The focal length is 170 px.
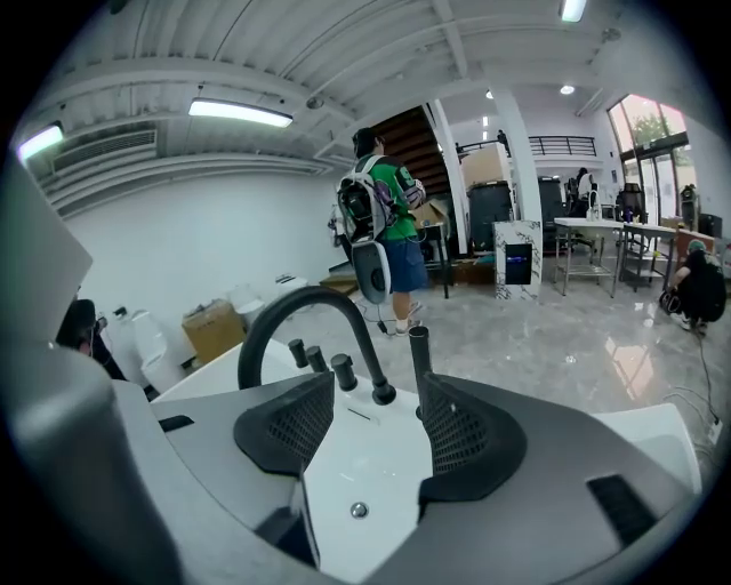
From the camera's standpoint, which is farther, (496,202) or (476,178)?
(476,178)

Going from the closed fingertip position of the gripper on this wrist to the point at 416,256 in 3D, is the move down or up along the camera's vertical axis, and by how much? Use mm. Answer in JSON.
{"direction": "up", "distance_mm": 300}

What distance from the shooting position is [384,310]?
210.0 centimetres

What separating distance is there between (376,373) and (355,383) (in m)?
0.111

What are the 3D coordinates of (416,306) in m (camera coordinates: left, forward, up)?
(-0.491, 1.987, -0.179)

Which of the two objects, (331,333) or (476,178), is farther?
(476,178)

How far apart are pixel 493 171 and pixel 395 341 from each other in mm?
3543

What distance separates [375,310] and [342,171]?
4.082 metres

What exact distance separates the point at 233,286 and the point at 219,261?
44.0 cm

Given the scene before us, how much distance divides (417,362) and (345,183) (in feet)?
3.570

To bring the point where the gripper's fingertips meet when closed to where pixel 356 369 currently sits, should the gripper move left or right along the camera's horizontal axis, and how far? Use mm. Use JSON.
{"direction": "left", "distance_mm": 129}

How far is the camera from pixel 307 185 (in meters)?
3.352

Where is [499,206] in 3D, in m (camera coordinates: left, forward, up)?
(-1.652, 1.841, 1.130)

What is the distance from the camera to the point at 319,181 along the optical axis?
11.812 feet

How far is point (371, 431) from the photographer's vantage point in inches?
11.29

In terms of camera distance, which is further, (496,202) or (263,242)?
(263,242)

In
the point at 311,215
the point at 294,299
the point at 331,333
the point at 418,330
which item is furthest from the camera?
the point at 311,215

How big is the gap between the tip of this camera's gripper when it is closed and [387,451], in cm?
27.1

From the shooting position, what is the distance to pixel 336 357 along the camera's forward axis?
0.392 meters

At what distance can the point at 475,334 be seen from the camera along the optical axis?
4.293ft

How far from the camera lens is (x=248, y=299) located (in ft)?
7.354

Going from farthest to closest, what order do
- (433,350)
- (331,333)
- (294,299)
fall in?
1. (331,333)
2. (433,350)
3. (294,299)

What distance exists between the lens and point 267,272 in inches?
106.89

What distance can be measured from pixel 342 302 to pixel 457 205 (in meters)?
2.602

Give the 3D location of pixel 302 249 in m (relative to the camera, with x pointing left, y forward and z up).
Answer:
(1.483, 3.305, 0.858)

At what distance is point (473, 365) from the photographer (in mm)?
1037

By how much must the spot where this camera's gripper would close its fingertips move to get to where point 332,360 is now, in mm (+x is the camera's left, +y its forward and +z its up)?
(91, 277, -110)
